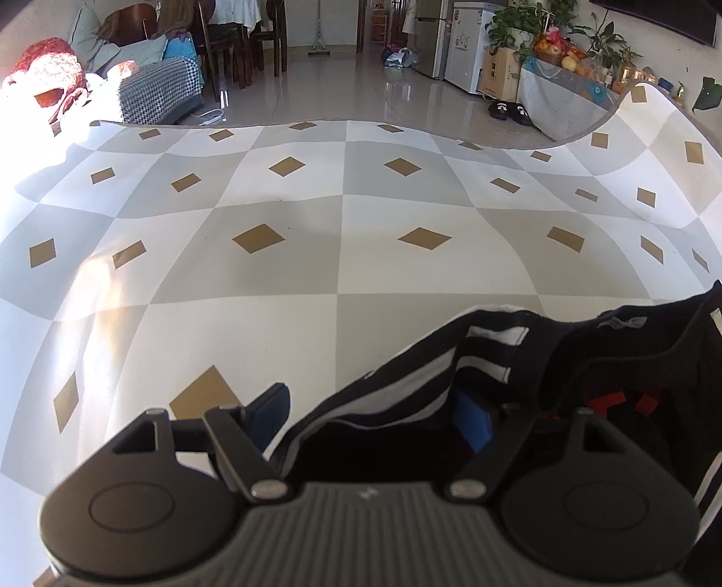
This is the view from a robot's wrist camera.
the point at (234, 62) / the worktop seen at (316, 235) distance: 2.38 m
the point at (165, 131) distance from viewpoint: 0.54 m
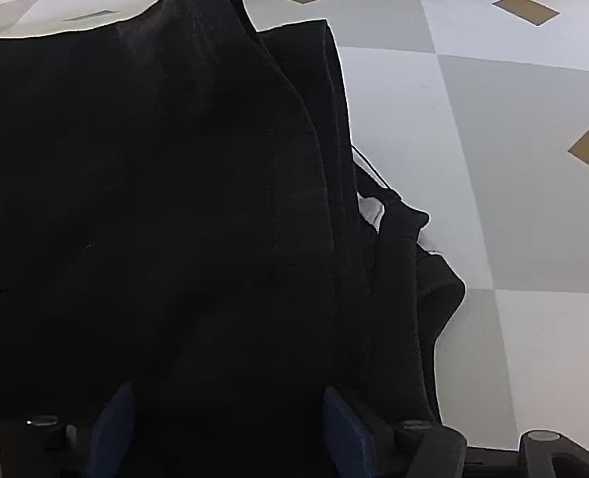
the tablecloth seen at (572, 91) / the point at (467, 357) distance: 0.21 m
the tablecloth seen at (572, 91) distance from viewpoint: 0.32 m
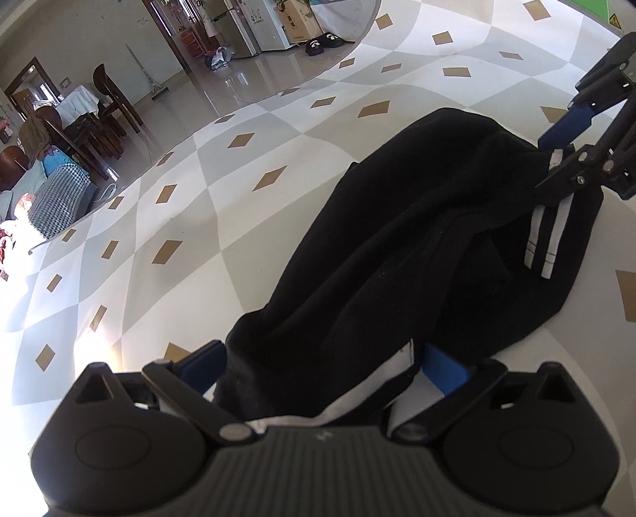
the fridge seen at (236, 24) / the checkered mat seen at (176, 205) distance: 2.67 m
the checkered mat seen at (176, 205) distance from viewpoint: 0.46 m
